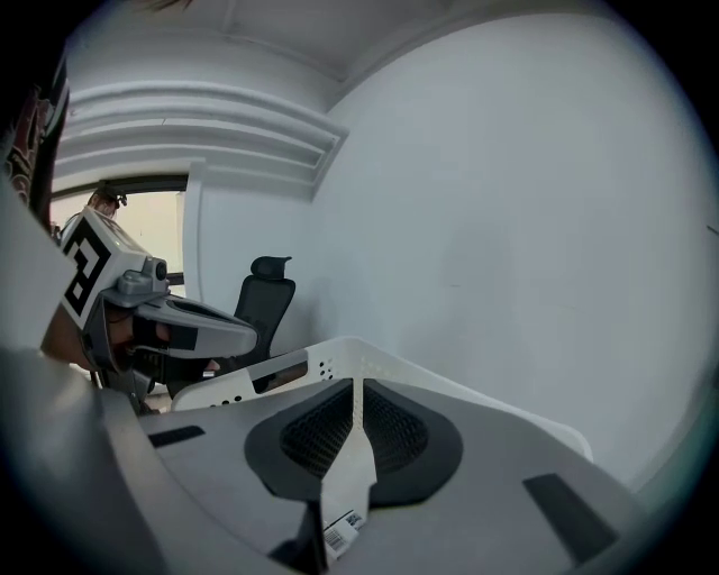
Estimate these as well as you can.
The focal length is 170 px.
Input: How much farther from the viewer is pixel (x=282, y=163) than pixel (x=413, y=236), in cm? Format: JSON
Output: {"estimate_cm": 41.0}
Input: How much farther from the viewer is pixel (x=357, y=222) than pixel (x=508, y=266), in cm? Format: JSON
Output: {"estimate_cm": 52.0}
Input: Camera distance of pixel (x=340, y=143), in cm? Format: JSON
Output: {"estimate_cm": 101.0}
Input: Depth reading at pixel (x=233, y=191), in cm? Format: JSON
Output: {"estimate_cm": 97.2}
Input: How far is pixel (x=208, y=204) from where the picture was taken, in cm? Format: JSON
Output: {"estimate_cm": 88.8}
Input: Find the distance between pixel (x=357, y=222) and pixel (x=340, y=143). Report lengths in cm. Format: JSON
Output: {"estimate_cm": 69.3}
